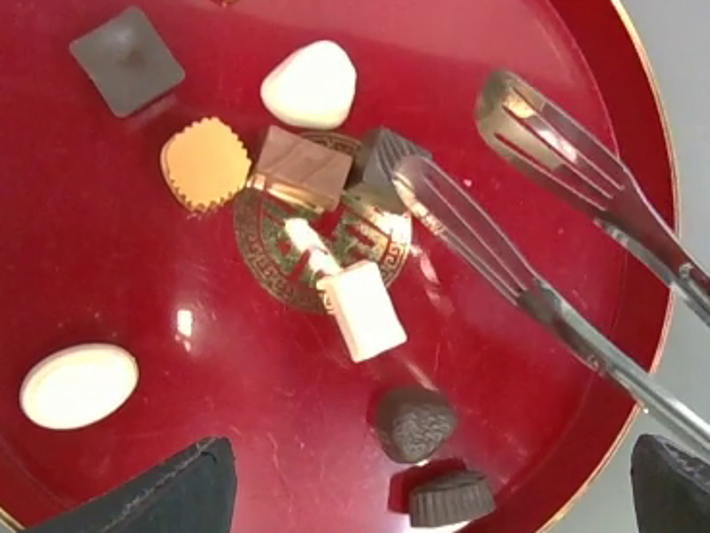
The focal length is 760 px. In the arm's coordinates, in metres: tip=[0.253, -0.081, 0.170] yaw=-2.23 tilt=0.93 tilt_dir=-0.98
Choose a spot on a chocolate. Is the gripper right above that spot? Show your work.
Chocolate: pixel (413, 416)
Where the gripper would land: (283, 407)
Offset right in the image ~ 0.047 m
Offset up in the image ~ -0.004 m
Image right, in the arm's axes = (cos(yaw), sin(yaw)) = (cos(-2.23), sin(-2.23)) = (-0.612, -0.790)
Image up, in the arm's axes = (-sin(yaw), cos(yaw)) = (0.790, -0.612)
Move = offset right * image right + offset up * image up = 0.047 * (-0.612, -0.790) + (-0.004) * (0.790, -0.612) = (-0.032, -0.035) m
Target = tip + move = (0.253, -0.081) + (-0.032, -0.035) = (0.221, -0.116) m
Length of the move = sqrt((-0.032)**2 + (-0.035)**2) = 0.047 m
Lined up (within 0.02 m)? 0.047 >= 0.02, so no
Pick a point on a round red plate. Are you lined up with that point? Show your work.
Round red plate: pixel (20, 232)
Where the gripper would land: (283, 407)
Offset right in the image ~ -0.091 m
Offset up in the image ~ 0.062 m
Image right, in the arm's axes = (cos(yaw), sin(yaw)) = (cos(-2.23), sin(-2.23)) = (-0.612, -0.790)
Image up, in the arm's axes = (-sin(yaw), cos(yaw)) = (0.790, -0.612)
Move = offset right * image right + offset up * image up = -0.091 * (-0.612, -0.790) + 0.062 * (0.790, -0.612) = (0.105, 0.034) m
Target = tip + move = (0.253, -0.081) + (0.105, 0.034) = (0.358, -0.047) m
Length of the move = sqrt(0.105**2 + 0.034**2) = 0.110 m
Lined up (within 0.02 m)? 0.110 >= 0.02, so no
